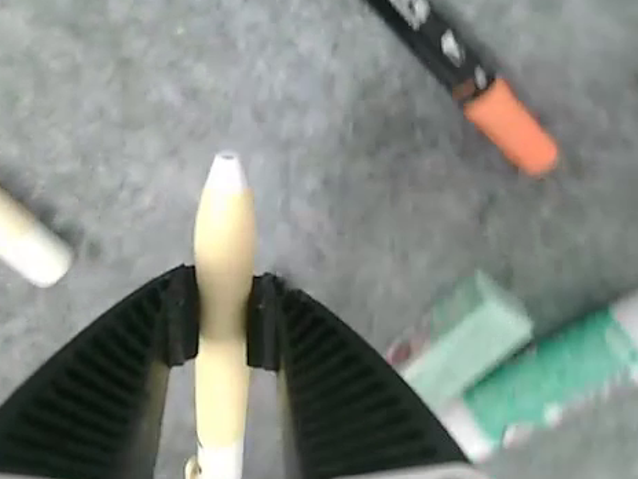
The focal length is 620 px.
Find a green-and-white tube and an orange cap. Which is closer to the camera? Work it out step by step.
Green-and-white tube: pixel (564, 361), depth ≈ 17.0 cm
Orange cap: pixel (513, 128), depth ≈ 14.6 cm
Depths: 14.6 < 17.0
Closer: orange cap
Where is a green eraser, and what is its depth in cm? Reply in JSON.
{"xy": [461, 340], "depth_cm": 16.8}
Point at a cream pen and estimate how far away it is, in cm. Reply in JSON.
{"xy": [223, 244], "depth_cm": 11.7}
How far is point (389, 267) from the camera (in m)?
0.175
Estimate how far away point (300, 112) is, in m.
0.155
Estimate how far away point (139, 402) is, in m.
0.095
